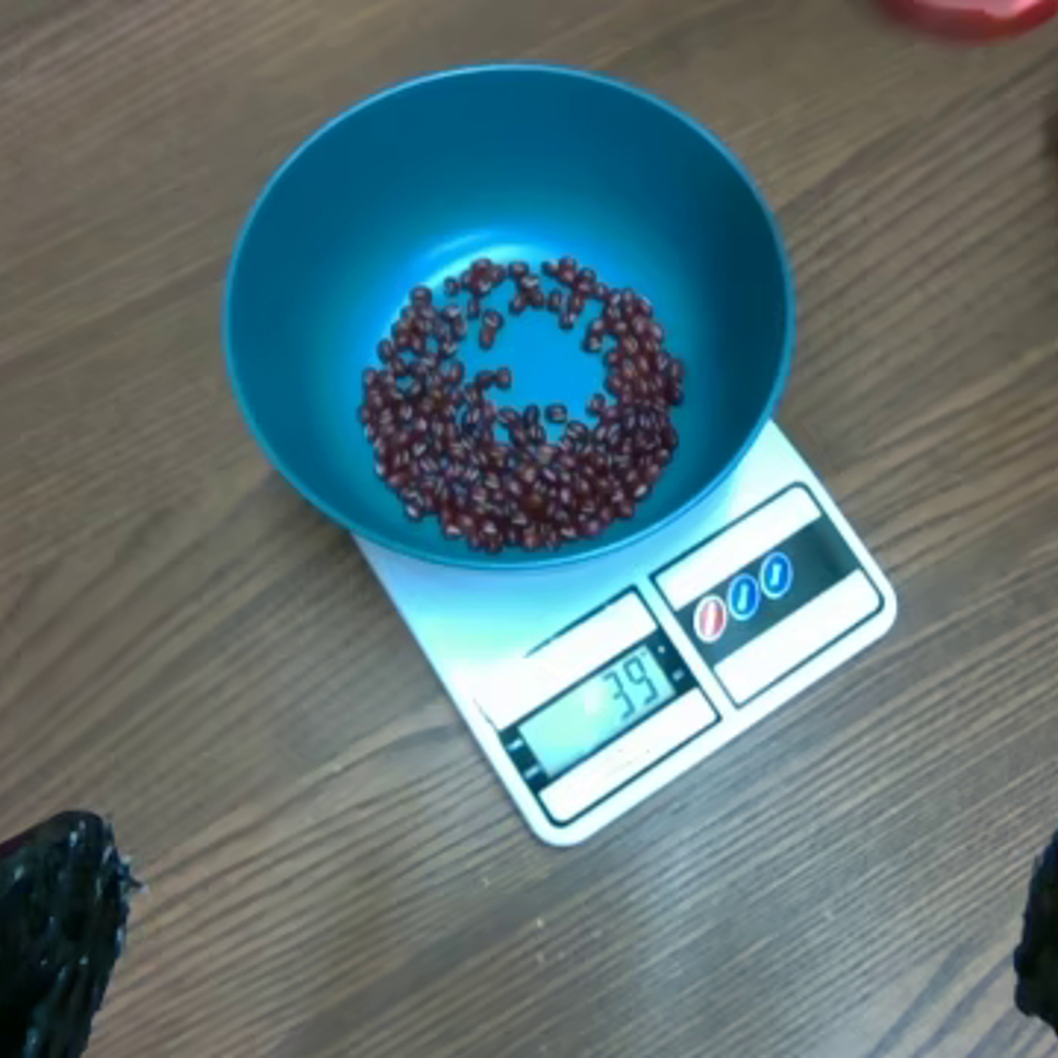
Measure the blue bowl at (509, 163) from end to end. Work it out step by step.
Actual size ~ 16.6 cm
Endpoints: (227, 315), (792, 315)
Size in pixels = 792 - 227 = 565 px
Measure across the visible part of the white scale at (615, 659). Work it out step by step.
Actual size ~ 15.1 cm
Endpoints: (456, 701), (811, 471)
Size in pixels = sqrt((811 - 456)**2 + (701 - 471)**2) = 423 px
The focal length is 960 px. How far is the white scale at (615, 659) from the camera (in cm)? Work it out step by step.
Depth = focal length * actual size / size in pixels = 960 * 15.1 / 423 = 34.3 cm
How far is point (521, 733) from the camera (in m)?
0.322
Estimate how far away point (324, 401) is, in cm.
31.9
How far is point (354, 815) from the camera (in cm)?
33.1
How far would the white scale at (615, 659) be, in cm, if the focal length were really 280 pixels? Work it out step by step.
Depth = focal length * actual size / size in pixels = 280 * 15.1 / 423 = 10.0 cm
